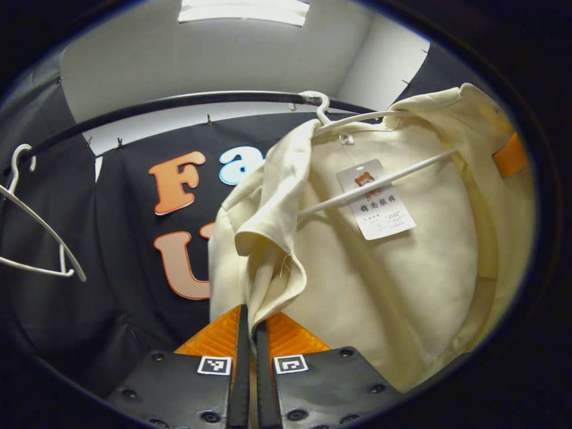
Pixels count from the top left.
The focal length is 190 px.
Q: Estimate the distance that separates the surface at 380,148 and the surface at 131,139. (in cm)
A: roughly 135.2 cm
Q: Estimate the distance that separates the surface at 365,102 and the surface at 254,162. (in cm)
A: roughly 184.0 cm
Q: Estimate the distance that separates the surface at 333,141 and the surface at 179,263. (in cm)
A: roughly 65.5 cm
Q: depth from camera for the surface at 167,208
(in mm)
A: It's roughly 665 mm from the lens.
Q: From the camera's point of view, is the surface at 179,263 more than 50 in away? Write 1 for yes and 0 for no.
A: 0
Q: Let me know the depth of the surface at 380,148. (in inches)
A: I'd say 7.6 in.
